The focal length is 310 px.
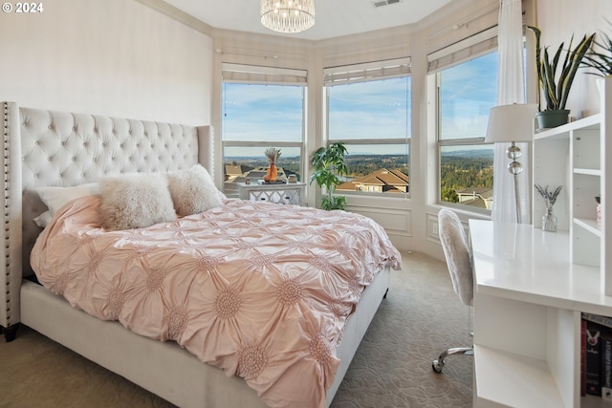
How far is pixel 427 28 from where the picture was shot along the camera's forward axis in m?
3.89

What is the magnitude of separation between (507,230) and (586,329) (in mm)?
1205

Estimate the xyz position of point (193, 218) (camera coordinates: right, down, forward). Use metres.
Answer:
(-0.92, 0.12, 2.55)

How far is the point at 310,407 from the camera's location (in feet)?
3.57

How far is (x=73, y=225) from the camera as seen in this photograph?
2.03m

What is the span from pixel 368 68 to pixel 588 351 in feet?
13.5

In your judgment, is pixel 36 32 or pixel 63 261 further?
pixel 36 32

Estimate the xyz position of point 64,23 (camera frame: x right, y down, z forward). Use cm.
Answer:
(-200, -150, 258)

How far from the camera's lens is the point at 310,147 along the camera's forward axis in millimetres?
4652

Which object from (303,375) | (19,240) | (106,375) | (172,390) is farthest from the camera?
(19,240)

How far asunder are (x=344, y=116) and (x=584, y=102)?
3135 millimetres

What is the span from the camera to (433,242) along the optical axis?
3988 millimetres

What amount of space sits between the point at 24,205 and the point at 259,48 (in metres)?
3.33

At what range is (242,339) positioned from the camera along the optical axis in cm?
119

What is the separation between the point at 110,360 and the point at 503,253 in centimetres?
206

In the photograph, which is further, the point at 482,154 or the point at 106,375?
the point at 482,154

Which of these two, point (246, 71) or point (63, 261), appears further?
point (246, 71)

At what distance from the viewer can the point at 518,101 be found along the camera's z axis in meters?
2.80

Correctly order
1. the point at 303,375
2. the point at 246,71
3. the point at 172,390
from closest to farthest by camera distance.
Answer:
1. the point at 303,375
2. the point at 172,390
3. the point at 246,71

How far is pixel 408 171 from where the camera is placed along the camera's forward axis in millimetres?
4340

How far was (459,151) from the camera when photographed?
12.6 feet

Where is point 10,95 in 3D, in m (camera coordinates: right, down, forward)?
(-2.17, -0.80, 2.29)

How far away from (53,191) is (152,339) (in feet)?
4.99
